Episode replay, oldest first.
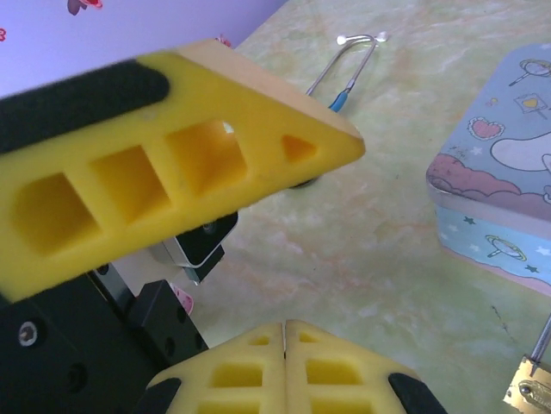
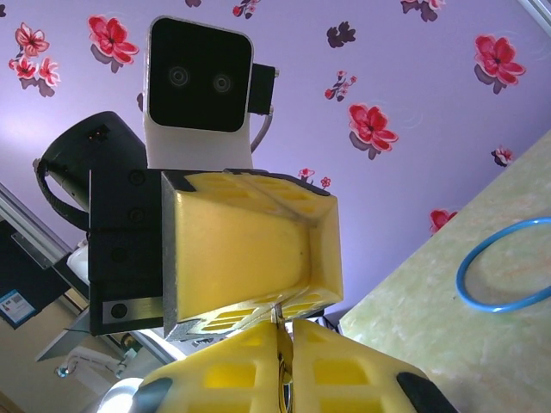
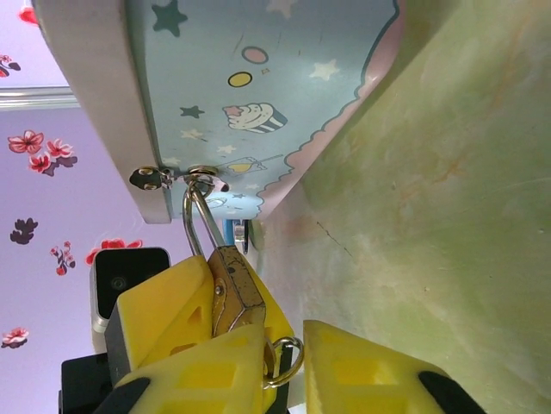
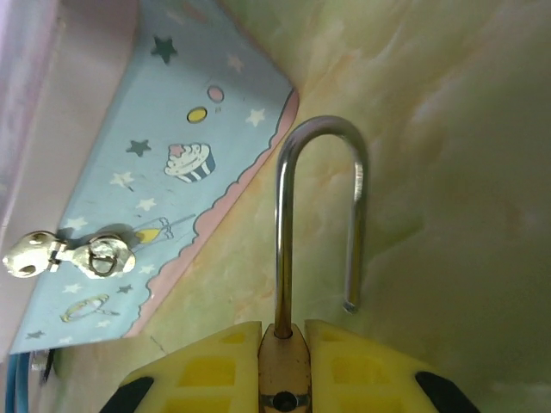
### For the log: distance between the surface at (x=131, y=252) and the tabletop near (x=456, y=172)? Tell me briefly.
It's about 115 mm.

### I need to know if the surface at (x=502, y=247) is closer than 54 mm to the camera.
No

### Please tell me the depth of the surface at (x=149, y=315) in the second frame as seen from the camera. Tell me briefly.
The depth is 137 mm.

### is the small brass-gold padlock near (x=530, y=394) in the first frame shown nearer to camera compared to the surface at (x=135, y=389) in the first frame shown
No

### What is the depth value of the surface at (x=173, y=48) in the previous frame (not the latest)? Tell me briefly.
It's roughly 68 mm from the lens.

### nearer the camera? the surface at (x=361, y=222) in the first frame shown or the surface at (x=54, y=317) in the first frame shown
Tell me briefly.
It looks like the surface at (x=54, y=317) in the first frame shown is nearer.

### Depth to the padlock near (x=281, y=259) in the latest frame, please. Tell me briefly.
Maybe 80 mm.

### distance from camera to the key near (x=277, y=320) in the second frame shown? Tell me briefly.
The key near (x=277, y=320) in the second frame shown sits about 88 mm away.

